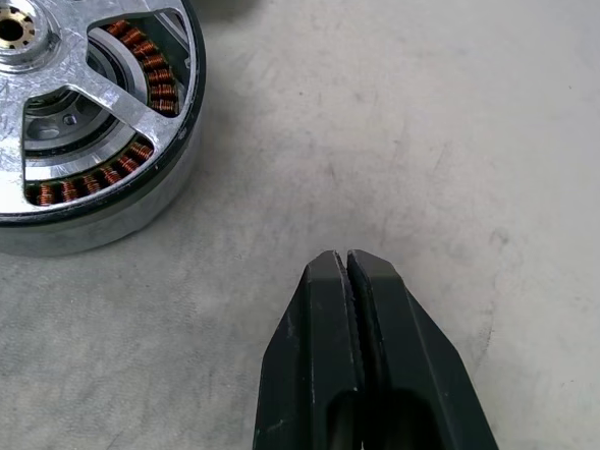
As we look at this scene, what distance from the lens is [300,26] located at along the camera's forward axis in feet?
0.56

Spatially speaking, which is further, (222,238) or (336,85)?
(336,85)

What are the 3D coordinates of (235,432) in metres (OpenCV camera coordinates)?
(-0.017, 0.056, 0.109)

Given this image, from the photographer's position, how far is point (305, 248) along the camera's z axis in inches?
5.28

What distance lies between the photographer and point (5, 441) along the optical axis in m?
0.10

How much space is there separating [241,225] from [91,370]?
0.06 m

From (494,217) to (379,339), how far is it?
12.5 centimetres

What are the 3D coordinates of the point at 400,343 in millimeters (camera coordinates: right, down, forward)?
(16, 19, 63)

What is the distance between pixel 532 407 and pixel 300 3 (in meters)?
0.18

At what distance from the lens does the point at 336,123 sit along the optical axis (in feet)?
0.52

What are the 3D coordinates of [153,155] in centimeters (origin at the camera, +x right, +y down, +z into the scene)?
(-3.7, -1.8, 10.1)

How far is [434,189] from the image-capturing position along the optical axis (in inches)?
6.39

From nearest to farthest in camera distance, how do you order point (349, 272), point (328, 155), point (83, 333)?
point (349, 272)
point (83, 333)
point (328, 155)

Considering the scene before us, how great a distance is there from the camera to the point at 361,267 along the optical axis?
0.08 meters

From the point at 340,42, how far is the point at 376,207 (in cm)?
7.8

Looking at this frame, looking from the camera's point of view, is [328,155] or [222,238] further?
[328,155]

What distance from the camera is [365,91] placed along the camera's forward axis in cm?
16.9

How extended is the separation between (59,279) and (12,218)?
30 mm

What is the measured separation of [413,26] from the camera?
0.19 m

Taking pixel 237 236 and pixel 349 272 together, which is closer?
pixel 349 272

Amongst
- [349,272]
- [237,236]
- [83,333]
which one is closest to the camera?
[349,272]

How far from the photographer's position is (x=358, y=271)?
0.266ft

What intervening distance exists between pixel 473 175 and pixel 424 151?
2.4cm
